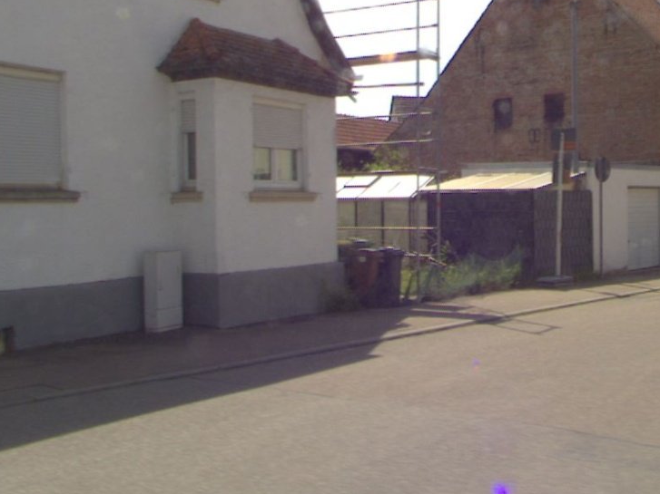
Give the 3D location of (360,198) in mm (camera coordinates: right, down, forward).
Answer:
(765, -1123, 20994)

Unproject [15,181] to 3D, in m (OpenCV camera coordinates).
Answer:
(-3.53, -0.73, 10.61)

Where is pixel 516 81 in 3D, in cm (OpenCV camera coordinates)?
(619, -529, 2890)

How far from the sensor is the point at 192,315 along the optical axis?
40.6ft

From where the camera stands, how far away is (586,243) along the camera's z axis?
20066 millimetres

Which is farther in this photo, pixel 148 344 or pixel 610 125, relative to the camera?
pixel 610 125

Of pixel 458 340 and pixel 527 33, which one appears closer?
pixel 458 340

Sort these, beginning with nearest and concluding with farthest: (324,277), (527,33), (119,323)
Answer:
1. (119,323)
2. (324,277)
3. (527,33)

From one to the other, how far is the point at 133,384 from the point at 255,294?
407cm

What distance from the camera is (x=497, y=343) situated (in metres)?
10.9

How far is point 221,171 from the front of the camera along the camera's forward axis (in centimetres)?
1216

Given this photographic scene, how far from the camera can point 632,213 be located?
2269 cm

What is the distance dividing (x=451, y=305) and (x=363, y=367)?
5897 millimetres

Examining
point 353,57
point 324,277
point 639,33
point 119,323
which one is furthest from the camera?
point 639,33

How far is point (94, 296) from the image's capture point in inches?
447

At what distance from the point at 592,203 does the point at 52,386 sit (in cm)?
1473

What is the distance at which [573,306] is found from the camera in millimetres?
15072

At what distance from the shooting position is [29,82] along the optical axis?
35.2 ft

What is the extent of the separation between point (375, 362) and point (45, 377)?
129 inches

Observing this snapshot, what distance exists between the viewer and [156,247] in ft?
39.3

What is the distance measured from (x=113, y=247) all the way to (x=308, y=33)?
17.5ft

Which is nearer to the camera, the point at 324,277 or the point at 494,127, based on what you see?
the point at 324,277

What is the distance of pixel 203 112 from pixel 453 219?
865cm
